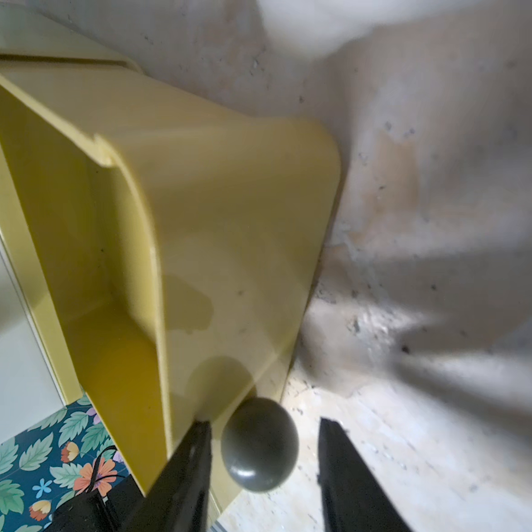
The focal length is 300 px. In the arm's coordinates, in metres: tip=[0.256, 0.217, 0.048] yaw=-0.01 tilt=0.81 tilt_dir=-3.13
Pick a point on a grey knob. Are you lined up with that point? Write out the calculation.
Grey knob: at (261, 438)
Where the gripper would land if it went straight down: (257, 439)
Gap right in the image ~ 0.001 m
Gap up in the image ~ 0.000 m
Image right, in the arm's axes = (cos(yaw), sin(yaw)) = (cos(-0.01), sin(-0.01)) = (1.000, -0.010)
Image up, in the arm's axes = (-sin(yaw), cos(yaw)) = (0.010, 1.000)
Move = gap right * image right + gap up * image up = 0.001 * (1.000, -0.010) + 0.000 * (0.010, 1.000) = (0.001, 0.000) m
Target = tip + move = (0.256, 0.217) + (0.001, 0.000) = (0.257, 0.217) m
Length of the move = sqrt(0.001**2 + 0.000**2) = 0.001 m
Lined up (within 0.02 m)? 0.001 < 0.02, so yes
